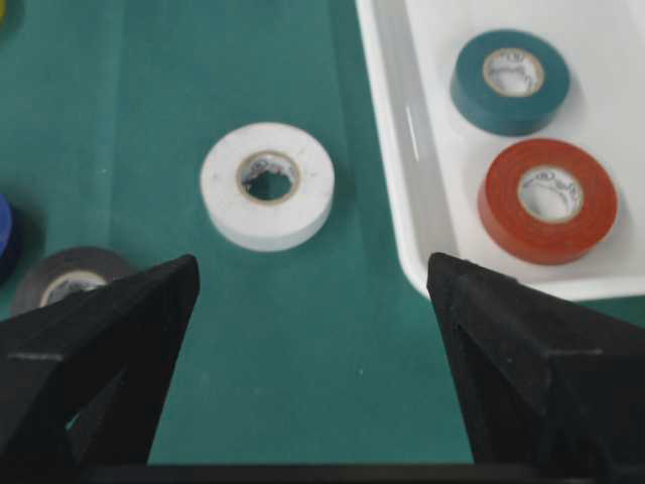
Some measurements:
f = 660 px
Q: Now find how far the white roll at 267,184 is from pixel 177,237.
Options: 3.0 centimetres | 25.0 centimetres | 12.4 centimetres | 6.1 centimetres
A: 6.1 centimetres
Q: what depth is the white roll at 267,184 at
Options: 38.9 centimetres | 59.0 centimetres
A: 38.9 centimetres
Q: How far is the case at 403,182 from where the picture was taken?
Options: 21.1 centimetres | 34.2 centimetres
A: 34.2 centimetres
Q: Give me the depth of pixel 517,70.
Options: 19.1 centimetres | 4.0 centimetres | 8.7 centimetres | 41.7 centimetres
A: 41.7 centimetres
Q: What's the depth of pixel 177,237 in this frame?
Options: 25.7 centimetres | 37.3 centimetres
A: 37.3 centimetres
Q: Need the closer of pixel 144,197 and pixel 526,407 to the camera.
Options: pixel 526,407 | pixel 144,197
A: pixel 526,407
